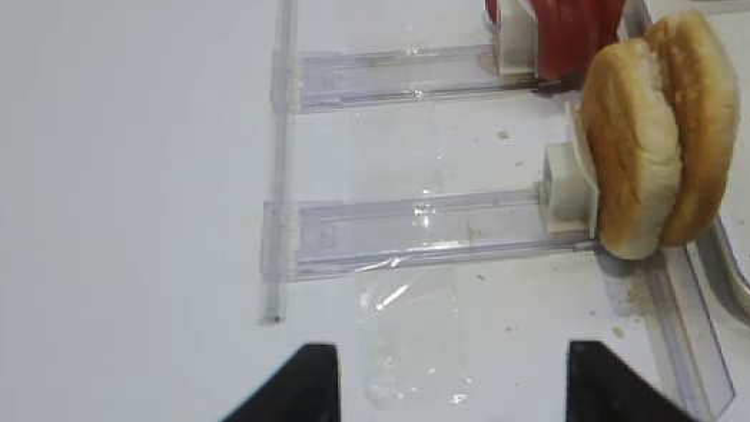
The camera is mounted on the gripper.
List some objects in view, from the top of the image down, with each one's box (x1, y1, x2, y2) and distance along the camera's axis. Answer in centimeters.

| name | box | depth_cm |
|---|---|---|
| clear tape | [346, 103, 444, 202] | 35.6 |
| clear tape | [355, 268, 474, 411] | 30.3 |

